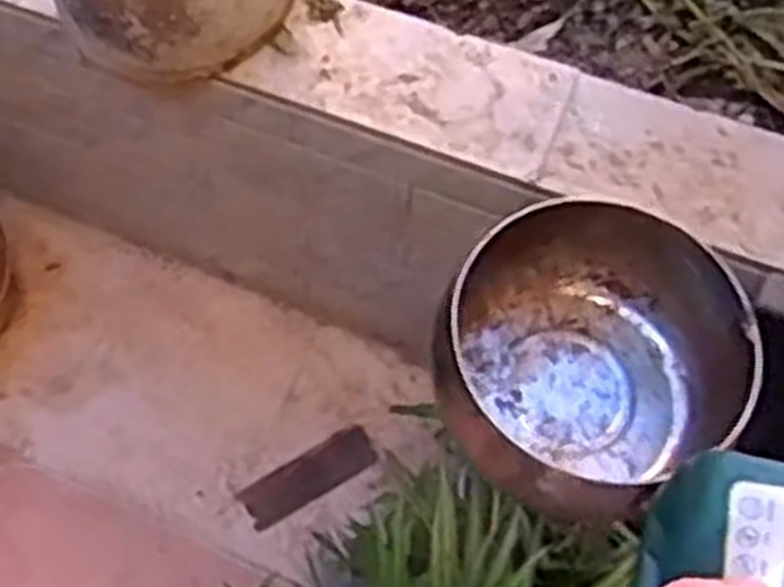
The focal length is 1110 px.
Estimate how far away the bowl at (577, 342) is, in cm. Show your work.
Endpoints: (431, 353), (763, 353)
True size: about 16.6 cm
Apparent size = 763 - 431 = 332 px
Depth = focal length * true size / apparent size = 1110 * 16.6 / 332 = 55.5 cm
